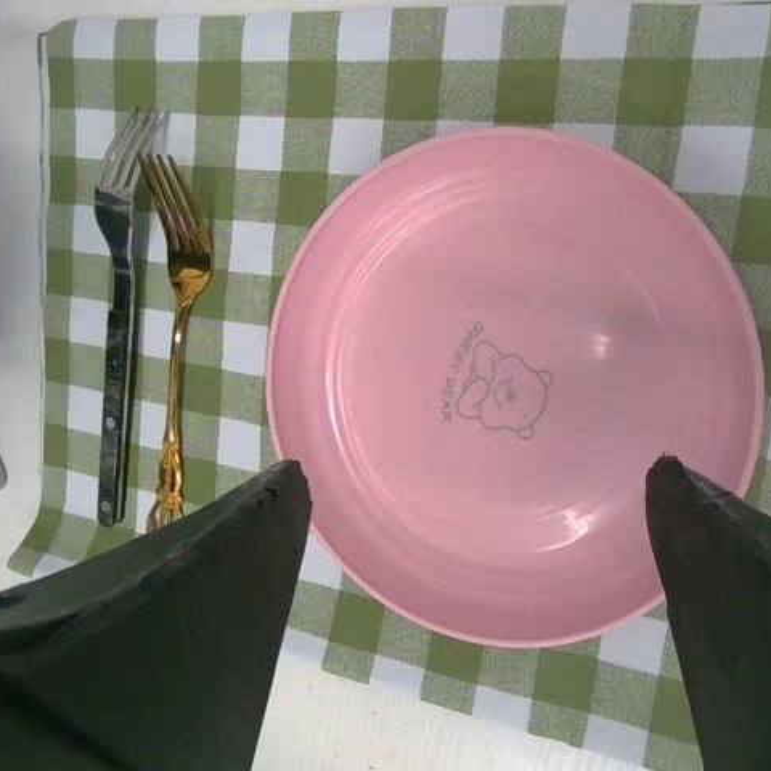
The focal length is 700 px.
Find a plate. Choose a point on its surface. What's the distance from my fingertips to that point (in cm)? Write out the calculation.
Where the fingertips would meet: at (479, 474), depth ≈ 14.9 cm
Plate: at (516, 344), depth ≈ 28.6 cm
Ahead = object depth − fingertip depth = 28.6 − 14.9 = 13.7 cm
Right of the fingertips ≈ 1.4 cm
Down from the fingertips ≈ -3.7 cm
Total distance = √(ahead² + right² + down²) = √(13.7² + 1.4² + (-3.7)²) = 14.3 cm
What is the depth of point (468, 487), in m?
0.300
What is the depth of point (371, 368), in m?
0.307
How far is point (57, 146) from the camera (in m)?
0.361
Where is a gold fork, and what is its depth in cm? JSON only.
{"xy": [175, 201], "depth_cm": 33.3}
